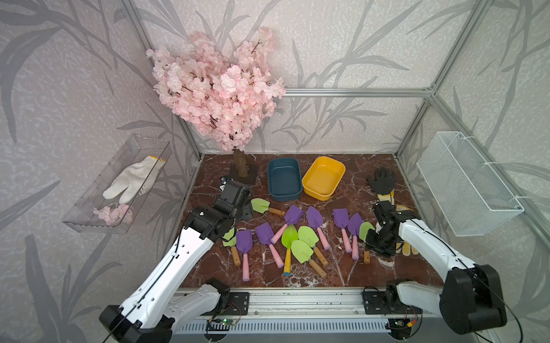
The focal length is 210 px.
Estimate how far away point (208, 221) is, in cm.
46.4
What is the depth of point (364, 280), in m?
0.81
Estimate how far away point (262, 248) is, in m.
0.88
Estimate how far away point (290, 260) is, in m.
0.83
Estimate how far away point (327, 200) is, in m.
1.03
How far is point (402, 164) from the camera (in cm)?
124.2
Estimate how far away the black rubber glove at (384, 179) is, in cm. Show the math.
Real size ~ 11.3 cm
Edges: (373, 175), (394, 183)
Size in the image = sqrt((394 - 373)**2 + (183 - 175)**2) = 22 px
Depth = focal length * real size / size in the image = 210 * 11.3 / 22 = 107.9 cm
